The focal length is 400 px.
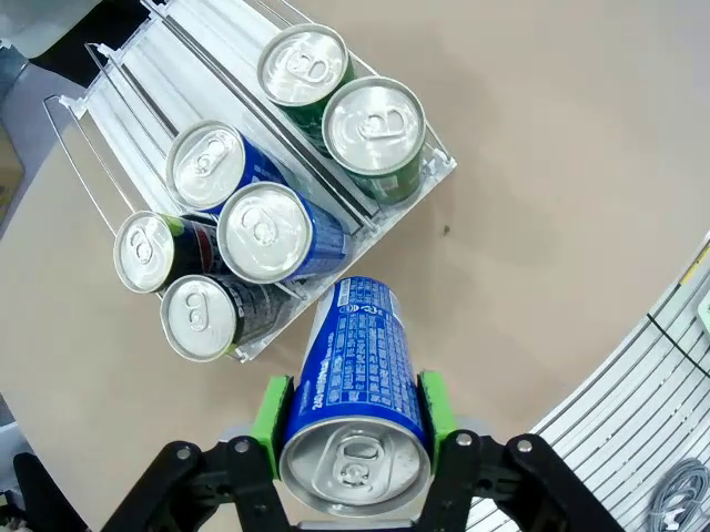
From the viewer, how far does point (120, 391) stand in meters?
0.38

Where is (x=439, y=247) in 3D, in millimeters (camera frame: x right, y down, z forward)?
(69, -18, 327)

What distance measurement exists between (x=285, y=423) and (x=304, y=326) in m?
0.22

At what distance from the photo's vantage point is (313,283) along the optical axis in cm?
32.6

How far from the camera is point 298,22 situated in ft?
1.11

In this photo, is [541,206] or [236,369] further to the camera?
[236,369]

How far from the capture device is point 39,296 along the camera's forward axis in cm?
39.5

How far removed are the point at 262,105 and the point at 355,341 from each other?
27.5 centimetres

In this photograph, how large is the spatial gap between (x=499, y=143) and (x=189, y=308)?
0.902ft

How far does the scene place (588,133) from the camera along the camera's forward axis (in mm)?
305

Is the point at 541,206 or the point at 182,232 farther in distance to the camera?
the point at 541,206

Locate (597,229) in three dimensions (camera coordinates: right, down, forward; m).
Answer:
(0.212, -0.034, 0.308)

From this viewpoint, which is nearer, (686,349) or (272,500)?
(272,500)

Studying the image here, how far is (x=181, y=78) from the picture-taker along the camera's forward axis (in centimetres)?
35.3

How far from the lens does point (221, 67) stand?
34.7cm

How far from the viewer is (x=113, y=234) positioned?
0.37m

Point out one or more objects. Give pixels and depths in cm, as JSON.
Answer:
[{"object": "dispenser", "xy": [200, 61], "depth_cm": 35.0}, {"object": "blue-and-white beverage can", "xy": [354, 389], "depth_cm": 11.9}]

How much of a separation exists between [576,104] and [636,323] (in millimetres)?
208
